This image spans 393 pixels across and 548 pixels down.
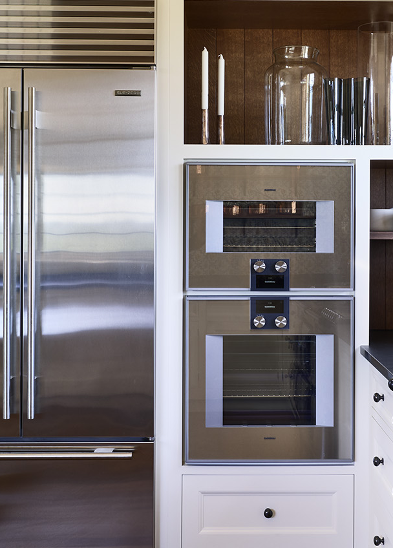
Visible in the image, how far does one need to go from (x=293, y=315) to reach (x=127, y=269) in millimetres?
582

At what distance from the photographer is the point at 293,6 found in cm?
294

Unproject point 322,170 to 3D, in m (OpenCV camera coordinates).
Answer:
(0.43, -0.36, 2.83)

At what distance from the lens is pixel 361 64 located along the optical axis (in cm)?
323

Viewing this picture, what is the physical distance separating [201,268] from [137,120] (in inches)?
21.5

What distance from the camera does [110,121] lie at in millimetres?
2852

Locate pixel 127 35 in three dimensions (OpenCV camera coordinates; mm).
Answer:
(-231, -815, 2866)

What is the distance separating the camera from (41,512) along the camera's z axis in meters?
2.95

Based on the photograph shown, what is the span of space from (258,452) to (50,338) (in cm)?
80

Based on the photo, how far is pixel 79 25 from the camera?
2875 mm

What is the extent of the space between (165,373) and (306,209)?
2.43ft

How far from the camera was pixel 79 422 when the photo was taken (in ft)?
9.61

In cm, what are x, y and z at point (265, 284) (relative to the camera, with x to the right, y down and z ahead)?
(24, 3, 285)

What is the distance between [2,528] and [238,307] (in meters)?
1.08

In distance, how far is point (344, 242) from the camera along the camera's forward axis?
2.84 meters

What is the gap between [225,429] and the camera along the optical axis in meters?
2.89

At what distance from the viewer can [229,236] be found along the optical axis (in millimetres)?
2862

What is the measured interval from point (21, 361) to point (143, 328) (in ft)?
1.38
